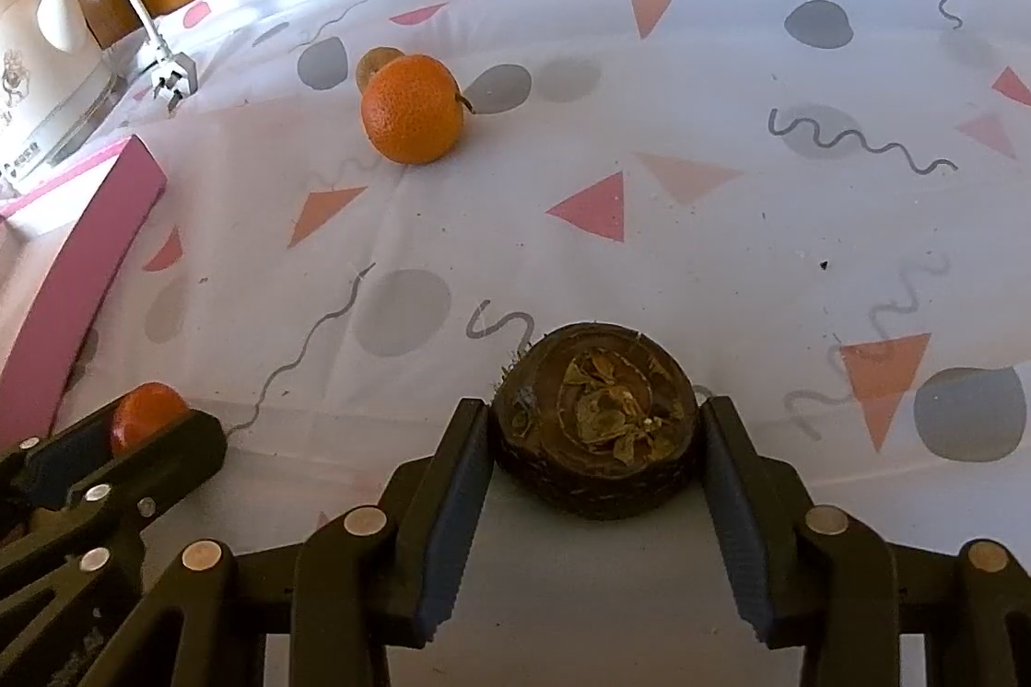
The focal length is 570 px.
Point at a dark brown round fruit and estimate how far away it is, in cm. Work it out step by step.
Location: (597, 410)
Edges: (525, 353), (673, 493)
Size in pixels = sqrt((673 - 525)^2 + (493 - 353)^2) = 204 px
Physical size ≈ 4.2 cm
Depth = focal length * physical size / size in pixels = 570 * 4.2 / 204 = 11.7 cm
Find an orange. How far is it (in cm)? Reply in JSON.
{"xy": [408, 102], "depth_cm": 18.1}
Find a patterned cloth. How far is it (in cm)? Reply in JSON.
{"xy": [966, 194], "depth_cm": 15.1}
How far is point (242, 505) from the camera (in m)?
0.117
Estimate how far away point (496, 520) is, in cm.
11.2
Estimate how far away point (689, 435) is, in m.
0.106
